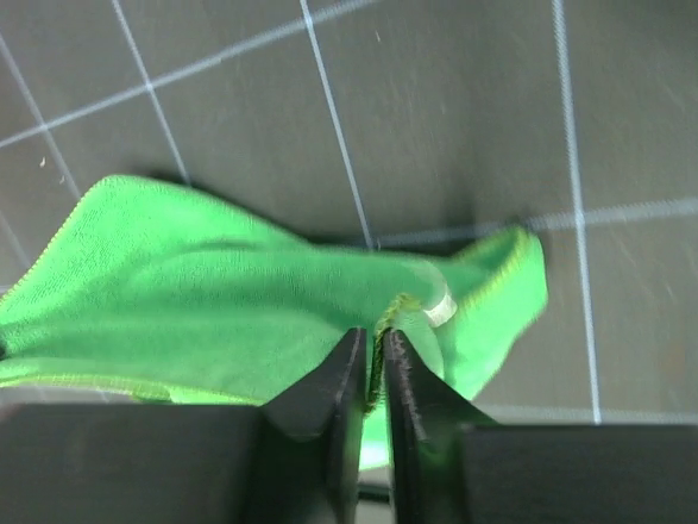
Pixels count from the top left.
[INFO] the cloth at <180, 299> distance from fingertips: 15.5 cm
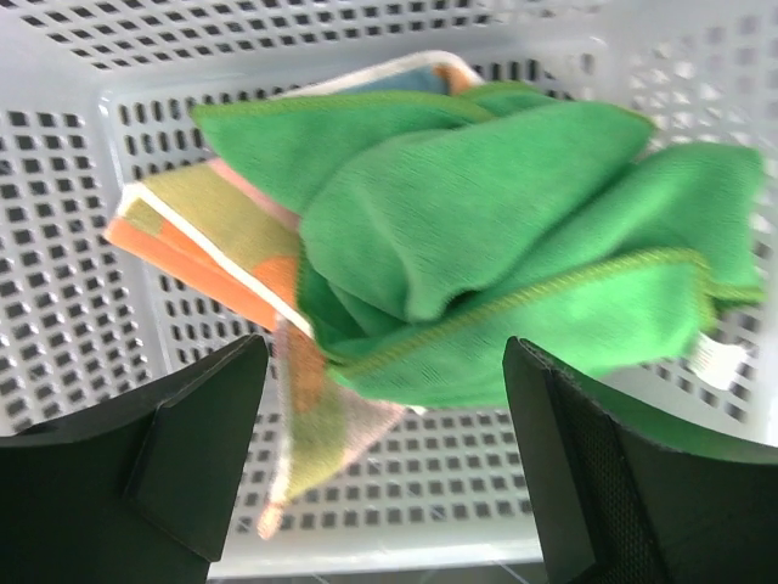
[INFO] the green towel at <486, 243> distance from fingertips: 6.1 cm
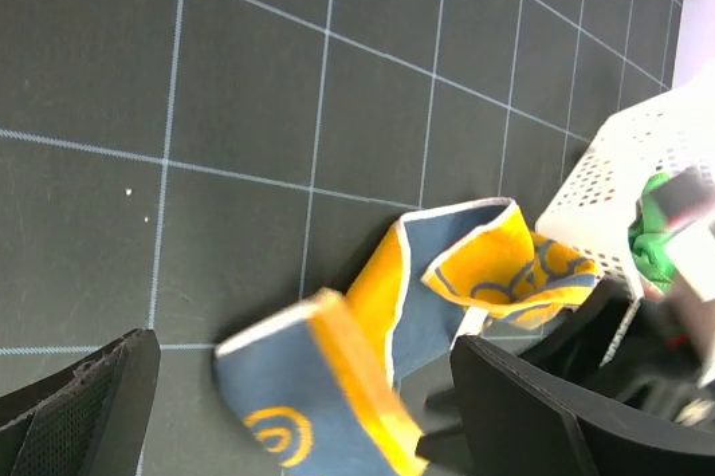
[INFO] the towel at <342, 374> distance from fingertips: 15.5 cm
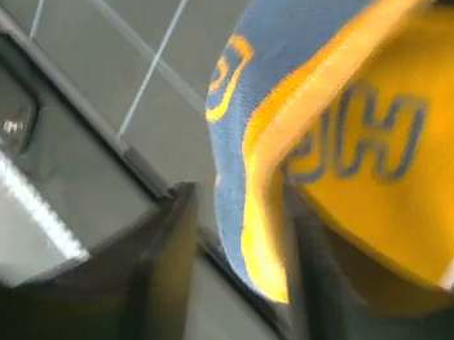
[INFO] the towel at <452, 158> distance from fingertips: 10.4 cm
